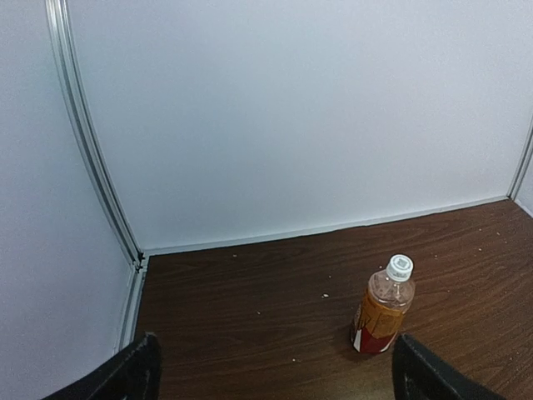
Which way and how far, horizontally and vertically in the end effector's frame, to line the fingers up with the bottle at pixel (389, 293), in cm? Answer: right by 14.0 / down by 13.9
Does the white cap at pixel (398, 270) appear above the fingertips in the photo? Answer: yes
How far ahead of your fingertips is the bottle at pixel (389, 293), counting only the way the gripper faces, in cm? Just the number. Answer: 18.3
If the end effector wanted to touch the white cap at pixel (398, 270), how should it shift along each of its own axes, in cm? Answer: right by 14.4 / down by 10.5 / forward by 18.5
